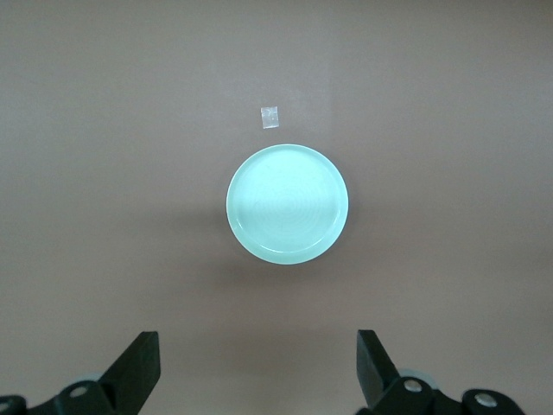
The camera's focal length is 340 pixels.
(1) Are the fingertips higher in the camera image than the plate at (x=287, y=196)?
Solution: No
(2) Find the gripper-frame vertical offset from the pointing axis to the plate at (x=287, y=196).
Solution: Up by 2.1 inches
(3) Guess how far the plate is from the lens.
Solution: Roughly 20.4 inches
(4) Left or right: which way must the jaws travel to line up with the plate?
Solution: Right
